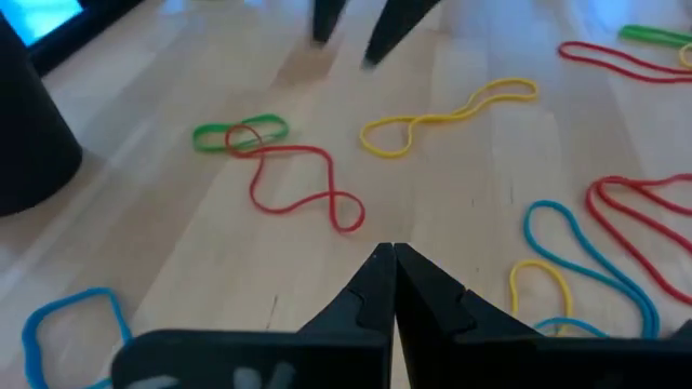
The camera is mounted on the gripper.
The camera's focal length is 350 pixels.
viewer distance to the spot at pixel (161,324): 0.18 meters.
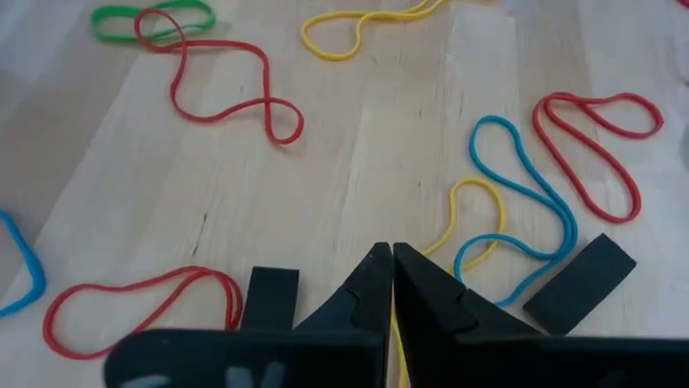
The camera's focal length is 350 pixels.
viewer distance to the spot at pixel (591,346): 0.03 meters.
